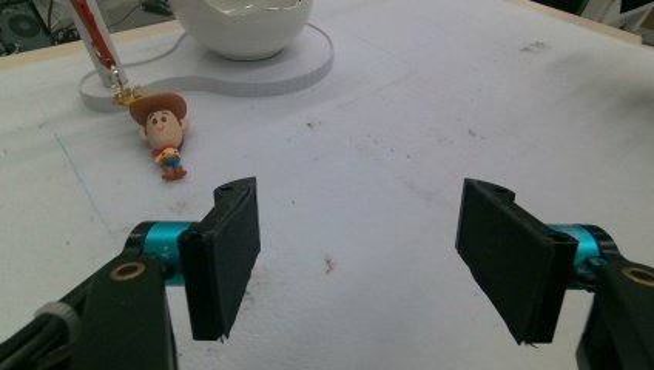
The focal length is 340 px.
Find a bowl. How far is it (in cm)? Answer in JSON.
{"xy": [246, 28], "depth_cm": 28.9}
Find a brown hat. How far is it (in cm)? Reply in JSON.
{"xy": [159, 102], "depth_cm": 25.1}
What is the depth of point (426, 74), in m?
0.369
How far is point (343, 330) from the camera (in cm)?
17.4
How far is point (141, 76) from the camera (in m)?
0.306
